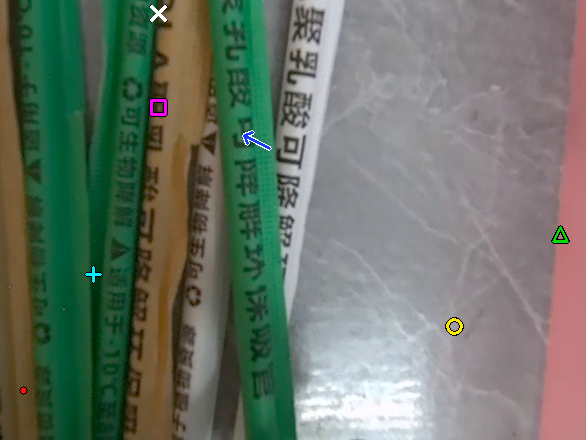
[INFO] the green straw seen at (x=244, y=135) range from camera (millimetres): 93
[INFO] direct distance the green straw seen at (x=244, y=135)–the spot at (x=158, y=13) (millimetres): 28
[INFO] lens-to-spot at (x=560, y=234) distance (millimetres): 122
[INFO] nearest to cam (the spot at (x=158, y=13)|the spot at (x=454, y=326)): spot at (x=158, y=13)
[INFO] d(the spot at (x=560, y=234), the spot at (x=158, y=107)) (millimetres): 95
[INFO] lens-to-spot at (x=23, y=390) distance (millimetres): 99
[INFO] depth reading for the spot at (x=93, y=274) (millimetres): 100
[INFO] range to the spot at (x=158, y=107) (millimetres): 96
